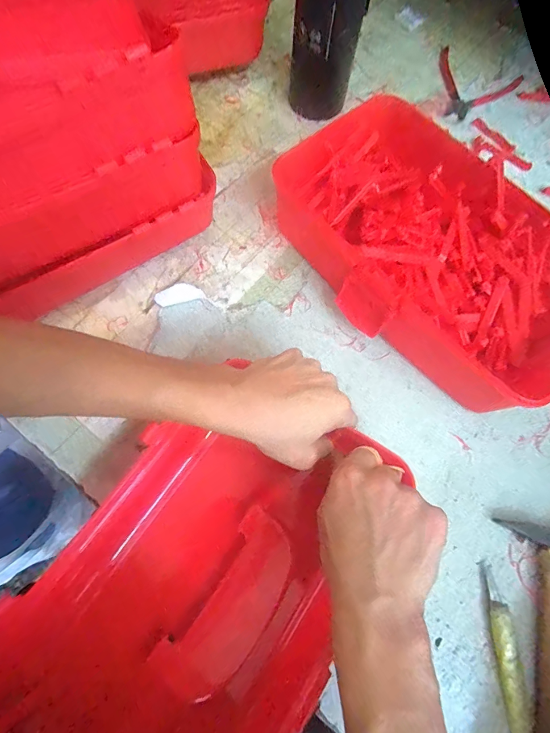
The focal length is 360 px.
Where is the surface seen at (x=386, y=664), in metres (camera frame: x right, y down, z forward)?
(0.061, 0.164, 0.199)

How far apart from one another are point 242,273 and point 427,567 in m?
0.345

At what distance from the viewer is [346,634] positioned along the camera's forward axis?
0.214 meters

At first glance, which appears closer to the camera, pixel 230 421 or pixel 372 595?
pixel 372 595

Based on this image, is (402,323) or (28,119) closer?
(28,119)

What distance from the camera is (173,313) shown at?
41.3 cm

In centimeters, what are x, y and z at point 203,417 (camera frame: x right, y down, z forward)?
(-5.1, 3.6, 25.7)

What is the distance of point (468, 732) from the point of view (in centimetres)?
30.6

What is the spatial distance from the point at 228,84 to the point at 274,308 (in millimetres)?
367

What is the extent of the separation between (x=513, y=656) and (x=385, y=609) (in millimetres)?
205

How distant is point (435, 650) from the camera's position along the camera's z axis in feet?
1.061

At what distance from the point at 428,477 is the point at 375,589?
182 mm

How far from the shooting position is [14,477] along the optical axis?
577 mm

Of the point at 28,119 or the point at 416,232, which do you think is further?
the point at 416,232

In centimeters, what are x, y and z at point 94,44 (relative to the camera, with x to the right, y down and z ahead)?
(-12.4, -22.0, 24.8)

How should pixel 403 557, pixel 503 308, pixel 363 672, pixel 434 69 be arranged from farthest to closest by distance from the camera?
pixel 434 69 → pixel 503 308 → pixel 403 557 → pixel 363 672

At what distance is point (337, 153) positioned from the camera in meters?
0.420

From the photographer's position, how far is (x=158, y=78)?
27.8 cm

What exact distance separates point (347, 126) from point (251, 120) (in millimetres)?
173

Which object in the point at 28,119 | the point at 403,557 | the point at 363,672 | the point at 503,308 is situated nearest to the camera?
the point at 363,672

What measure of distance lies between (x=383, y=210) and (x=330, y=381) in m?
0.218

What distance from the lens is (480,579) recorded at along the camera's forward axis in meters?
0.341

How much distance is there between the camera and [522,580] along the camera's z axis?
338mm
